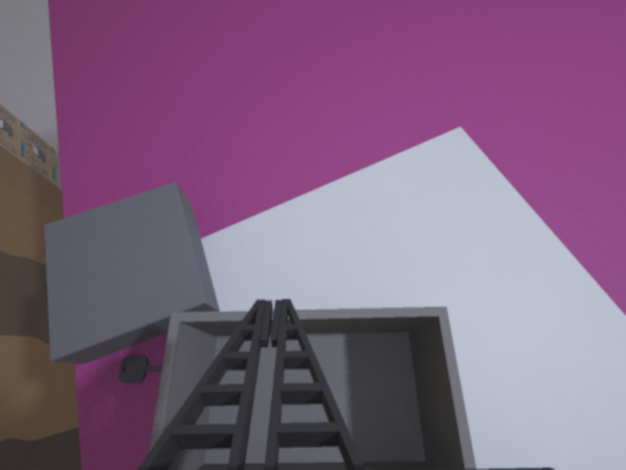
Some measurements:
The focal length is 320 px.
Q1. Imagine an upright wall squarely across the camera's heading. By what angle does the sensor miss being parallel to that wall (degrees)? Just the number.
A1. 66

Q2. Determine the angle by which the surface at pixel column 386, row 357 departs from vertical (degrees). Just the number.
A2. 90

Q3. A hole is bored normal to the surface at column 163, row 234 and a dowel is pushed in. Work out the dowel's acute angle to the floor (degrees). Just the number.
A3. 90

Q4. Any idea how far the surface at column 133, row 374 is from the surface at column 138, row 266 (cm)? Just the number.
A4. 9.1

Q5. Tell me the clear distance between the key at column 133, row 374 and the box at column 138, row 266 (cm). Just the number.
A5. 0.7

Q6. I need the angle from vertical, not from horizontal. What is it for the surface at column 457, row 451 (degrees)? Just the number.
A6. 0

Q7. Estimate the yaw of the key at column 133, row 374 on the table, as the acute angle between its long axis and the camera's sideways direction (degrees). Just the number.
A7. 1

